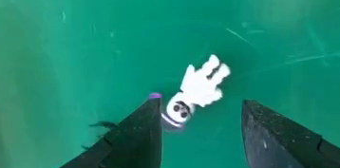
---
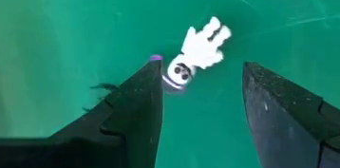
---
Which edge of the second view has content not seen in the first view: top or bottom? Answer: bottom
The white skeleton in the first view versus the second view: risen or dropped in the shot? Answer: dropped
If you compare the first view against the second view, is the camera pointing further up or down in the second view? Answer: down
